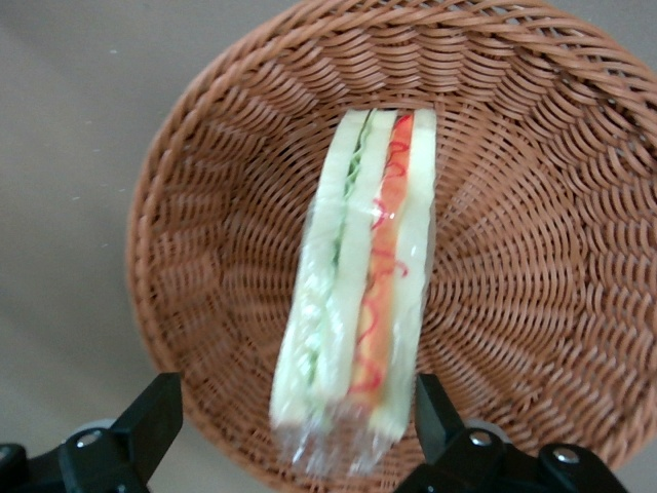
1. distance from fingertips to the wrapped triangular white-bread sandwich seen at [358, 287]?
47 millimeters
